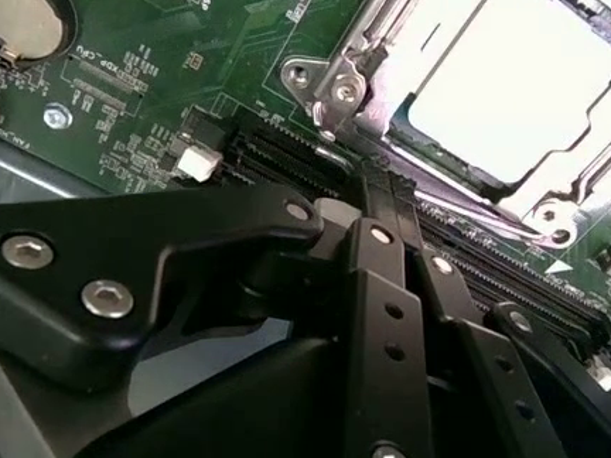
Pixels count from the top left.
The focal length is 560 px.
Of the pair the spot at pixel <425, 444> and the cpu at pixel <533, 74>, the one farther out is the cpu at pixel <533, 74>.
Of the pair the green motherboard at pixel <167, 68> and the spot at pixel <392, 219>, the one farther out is the green motherboard at pixel <167, 68>.
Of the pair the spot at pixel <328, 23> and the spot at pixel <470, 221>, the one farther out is the spot at pixel <470, 221>.
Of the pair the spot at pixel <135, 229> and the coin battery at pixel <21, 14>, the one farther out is the coin battery at pixel <21, 14>.
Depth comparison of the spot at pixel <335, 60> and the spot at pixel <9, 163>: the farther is the spot at pixel <9, 163>.
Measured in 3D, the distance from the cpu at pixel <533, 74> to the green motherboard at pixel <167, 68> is 9.5 centimeters.
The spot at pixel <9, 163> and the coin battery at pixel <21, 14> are 4.4 centimeters apart.
